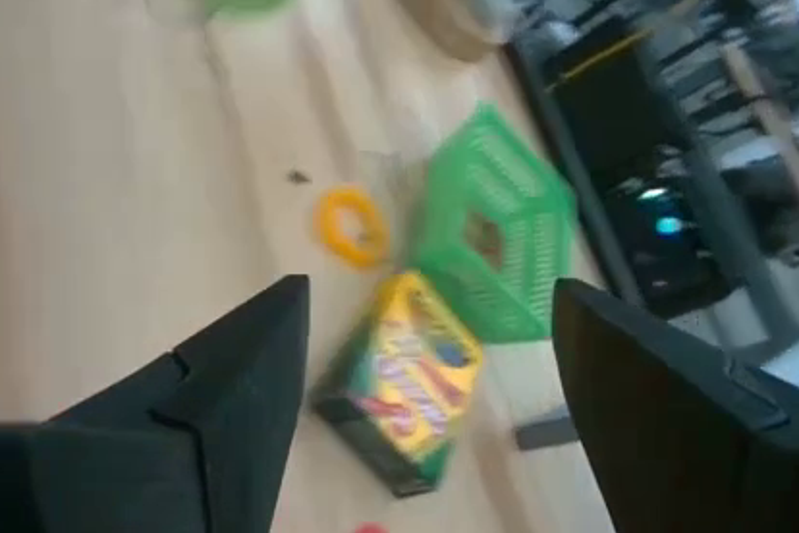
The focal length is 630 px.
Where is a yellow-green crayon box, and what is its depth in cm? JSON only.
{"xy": [392, 394], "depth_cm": 30.6}
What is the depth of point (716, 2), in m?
2.961
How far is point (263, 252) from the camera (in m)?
0.325
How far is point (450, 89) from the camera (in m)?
0.561
